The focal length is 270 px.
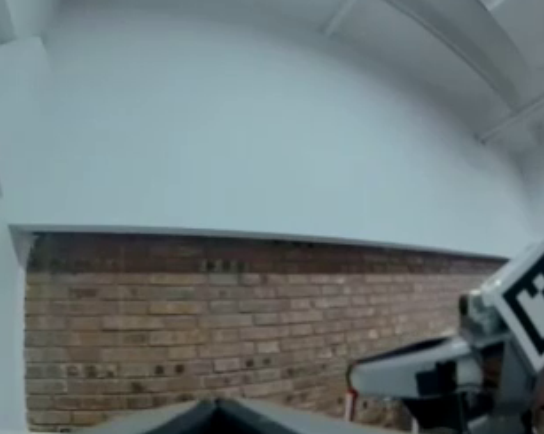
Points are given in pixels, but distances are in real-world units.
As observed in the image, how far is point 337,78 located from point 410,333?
1506 millimetres

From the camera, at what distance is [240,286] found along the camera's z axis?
39.78 inches

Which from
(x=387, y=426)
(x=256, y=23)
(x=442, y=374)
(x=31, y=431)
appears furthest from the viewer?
(x=256, y=23)

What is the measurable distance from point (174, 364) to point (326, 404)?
2.280 ft

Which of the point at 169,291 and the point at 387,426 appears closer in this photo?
the point at 169,291

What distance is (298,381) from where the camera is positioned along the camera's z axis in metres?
0.976

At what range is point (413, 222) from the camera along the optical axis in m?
1.445

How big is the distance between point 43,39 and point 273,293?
151.1 cm

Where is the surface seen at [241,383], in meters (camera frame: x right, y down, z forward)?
(-0.089, 0.615, 0.868)

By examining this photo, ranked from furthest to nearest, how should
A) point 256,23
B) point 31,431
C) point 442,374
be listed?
point 256,23 > point 31,431 > point 442,374

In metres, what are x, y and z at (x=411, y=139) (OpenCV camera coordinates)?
(0.932, -0.528, 1.774)

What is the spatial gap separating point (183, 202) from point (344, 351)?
950 millimetres

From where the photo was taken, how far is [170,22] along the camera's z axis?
1.194 metres

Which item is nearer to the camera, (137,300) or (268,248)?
(137,300)

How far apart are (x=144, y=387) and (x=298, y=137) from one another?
3.916 ft

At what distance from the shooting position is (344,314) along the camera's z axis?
1201 millimetres

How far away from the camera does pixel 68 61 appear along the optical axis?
0.856 meters

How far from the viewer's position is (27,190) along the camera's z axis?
627mm

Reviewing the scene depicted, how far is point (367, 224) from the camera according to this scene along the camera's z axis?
1246 mm

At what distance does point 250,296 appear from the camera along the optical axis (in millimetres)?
1015

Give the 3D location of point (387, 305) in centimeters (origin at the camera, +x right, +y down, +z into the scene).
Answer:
(61.8, 44.0, 135.3)

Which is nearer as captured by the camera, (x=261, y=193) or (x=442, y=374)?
(x=442, y=374)

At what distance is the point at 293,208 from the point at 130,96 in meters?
0.769
